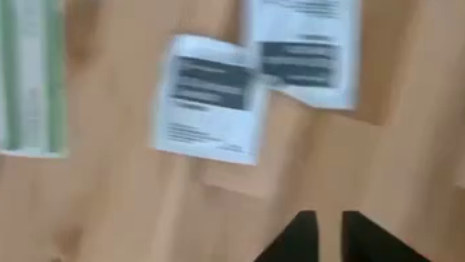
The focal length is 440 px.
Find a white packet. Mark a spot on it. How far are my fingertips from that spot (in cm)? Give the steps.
Where the fingertips would meet: pixel (334, 227), depth ≈ 10.9 cm
White packet: pixel (211, 94), depth ≈ 20.7 cm
Forward = object depth - fingertip depth = 20.7 - 10.9 = 9.8 cm
Right of the fingertips ≈ -4.9 cm
Down from the fingertips ≈ -4.7 cm
Straight-line distance = √(forward² + right² + down²) = √(9.8² + (-4.9)² + (-4.7)²) = 11.9 cm
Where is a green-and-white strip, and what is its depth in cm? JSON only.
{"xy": [24, 27], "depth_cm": 20.0}
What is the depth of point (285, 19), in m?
0.20
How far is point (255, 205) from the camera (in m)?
0.22
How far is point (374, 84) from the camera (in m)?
0.21
